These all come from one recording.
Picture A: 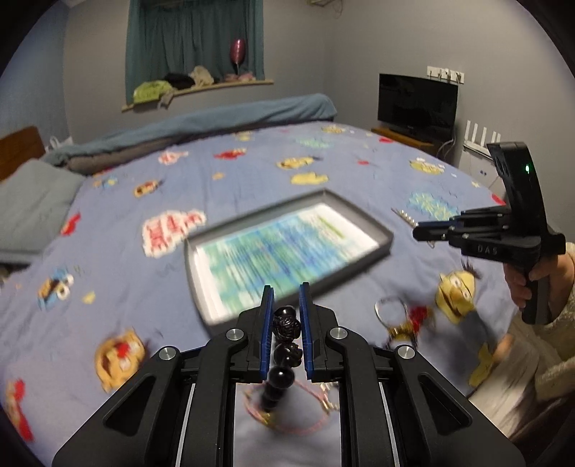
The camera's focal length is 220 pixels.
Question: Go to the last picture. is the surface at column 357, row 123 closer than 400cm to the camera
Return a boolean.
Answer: True

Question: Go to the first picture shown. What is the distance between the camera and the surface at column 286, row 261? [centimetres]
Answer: 34.1

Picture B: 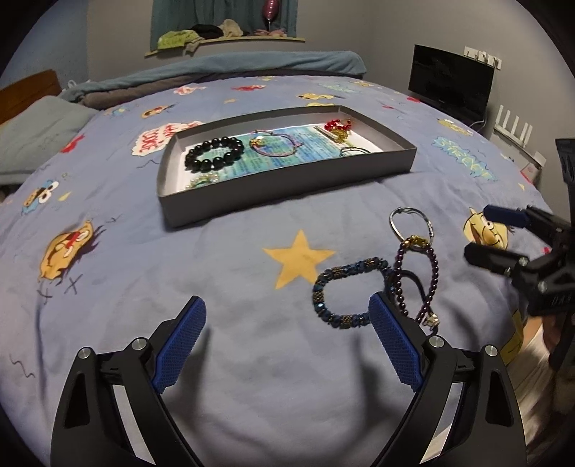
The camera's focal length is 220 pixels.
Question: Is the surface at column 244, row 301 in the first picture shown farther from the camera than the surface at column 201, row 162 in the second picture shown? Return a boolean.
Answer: True

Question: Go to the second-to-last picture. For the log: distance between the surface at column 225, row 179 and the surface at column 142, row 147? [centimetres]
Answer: 68.6

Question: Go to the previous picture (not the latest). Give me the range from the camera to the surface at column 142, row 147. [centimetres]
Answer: 88.2

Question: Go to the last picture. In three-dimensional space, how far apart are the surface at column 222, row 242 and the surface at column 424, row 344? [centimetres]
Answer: 15.0

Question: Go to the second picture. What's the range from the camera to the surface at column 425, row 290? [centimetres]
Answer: 14.9

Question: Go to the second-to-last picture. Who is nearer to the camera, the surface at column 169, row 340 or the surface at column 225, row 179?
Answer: surface at column 169, row 340

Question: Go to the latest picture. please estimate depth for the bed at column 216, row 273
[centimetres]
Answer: 15.0

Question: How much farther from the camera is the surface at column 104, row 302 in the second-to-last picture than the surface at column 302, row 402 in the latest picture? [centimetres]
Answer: 16.0

